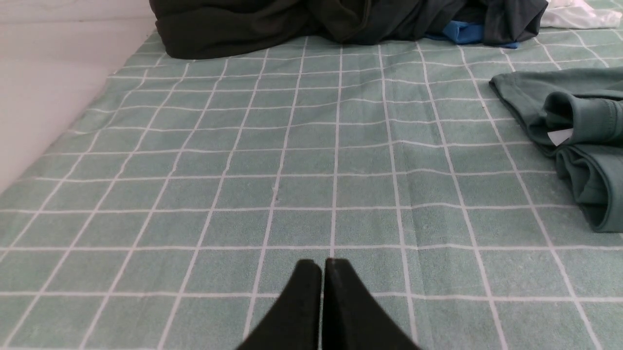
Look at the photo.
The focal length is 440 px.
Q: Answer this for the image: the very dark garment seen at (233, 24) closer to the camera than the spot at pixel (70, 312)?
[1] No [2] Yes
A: [1]
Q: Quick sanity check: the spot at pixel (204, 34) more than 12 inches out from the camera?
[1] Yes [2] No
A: [1]
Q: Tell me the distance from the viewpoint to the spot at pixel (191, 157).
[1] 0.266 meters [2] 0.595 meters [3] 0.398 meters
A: [3]
